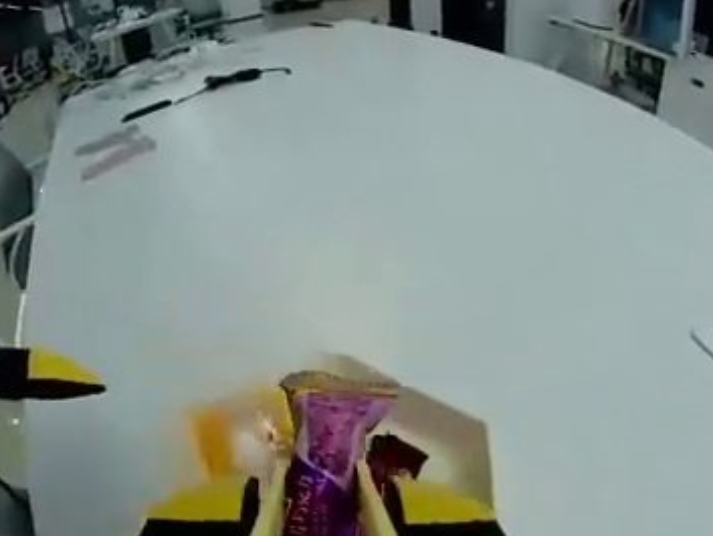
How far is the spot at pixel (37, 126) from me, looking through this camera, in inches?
Depth: 138.6 in.
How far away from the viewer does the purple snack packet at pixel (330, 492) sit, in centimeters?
Close to 10.9 cm.
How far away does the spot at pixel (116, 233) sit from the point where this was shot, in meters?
I'd estimate 0.479 m.
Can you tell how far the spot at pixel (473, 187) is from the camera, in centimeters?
I'd say 50.9 cm.
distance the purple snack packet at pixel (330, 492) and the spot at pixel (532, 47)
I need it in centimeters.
About 295.7 cm apart.
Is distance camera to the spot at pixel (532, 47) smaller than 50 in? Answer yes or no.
No.
